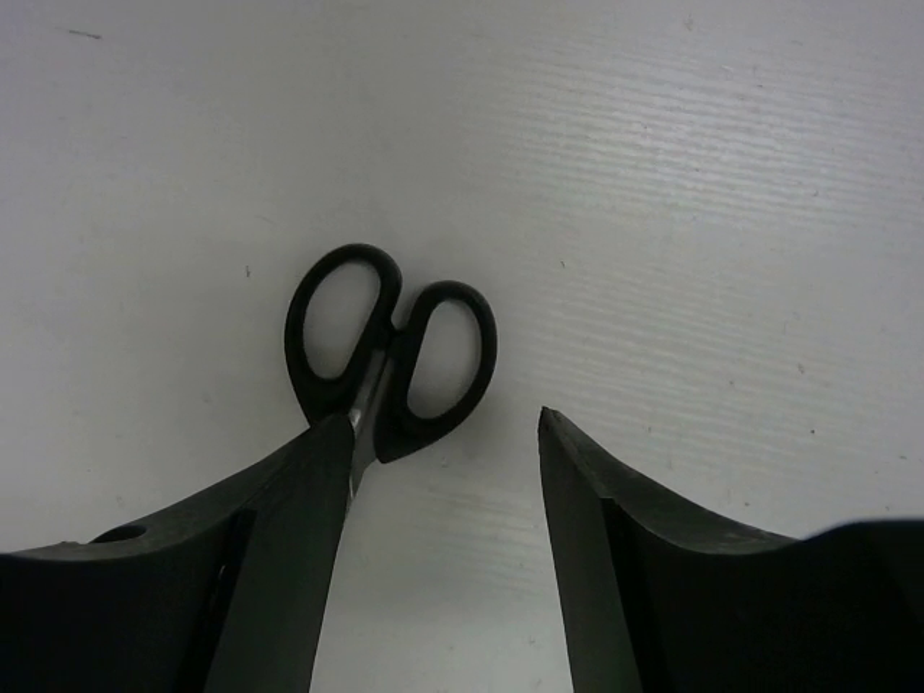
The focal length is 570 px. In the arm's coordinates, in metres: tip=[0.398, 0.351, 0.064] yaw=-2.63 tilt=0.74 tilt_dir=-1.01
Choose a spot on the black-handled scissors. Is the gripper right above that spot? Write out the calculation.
Black-handled scissors: at (370, 389)
Going straight down, the gripper lands at: (452, 398)
Error right in the picture ≈ -0.026 m
Error up in the picture ≈ 0.003 m
Picture right, in the arm's axes = (cos(yaw), sin(yaw)) = (cos(-2.63), sin(-2.63)) = (-0.872, -0.490)
Picture up, in the arm's axes = (-sin(yaw), cos(yaw)) = (0.490, -0.872)
Move = error right * picture right + error up * picture up = -0.026 * (-0.872, -0.490) + 0.003 * (0.490, -0.872) = (0.024, 0.010) m
Goal = tip + move = (0.398, 0.351) + (0.024, 0.010) = (0.422, 0.361) m
Length of the move = sqrt(0.024^2 + 0.010^2) = 0.026 m
Lined up (within 0.02 m)? 0.026 >= 0.02, so no
